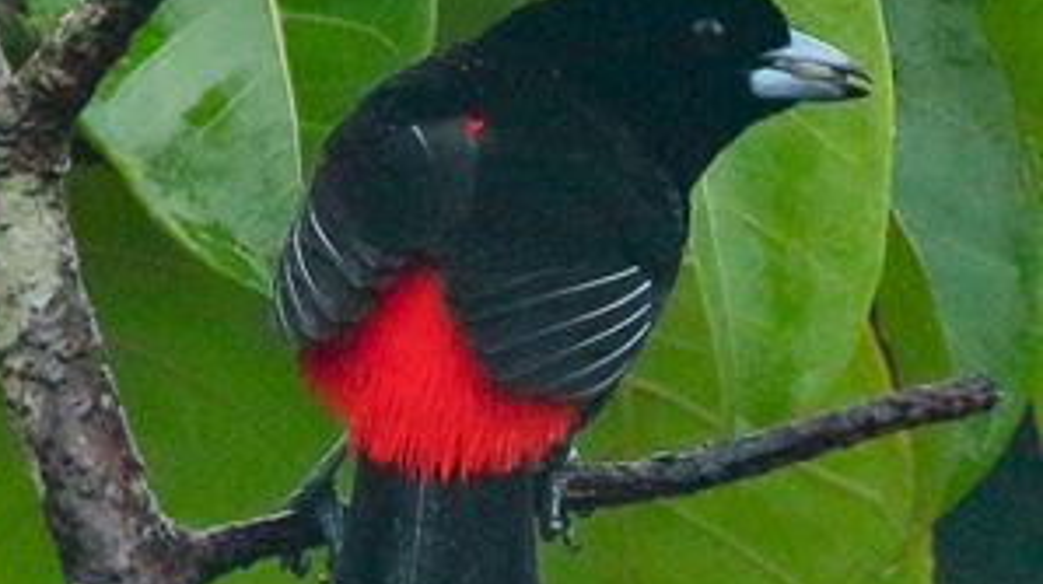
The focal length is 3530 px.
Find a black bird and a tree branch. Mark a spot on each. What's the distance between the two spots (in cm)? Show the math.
Black bird: pixel (502, 312), depth ≈ 68.0 cm
Tree branch: pixel (645, 473), depth ≈ 64.4 cm
Gap across the image ≈ 3.9 cm
Depth gap = 68.0 − 64.4 = 3.6 cm
Distance = √(gap across the image² + depth gap²) = √(3.9² + 3.6²) = 5.3 cm
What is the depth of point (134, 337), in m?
0.726
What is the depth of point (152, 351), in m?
0.728
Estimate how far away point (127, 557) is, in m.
0.570
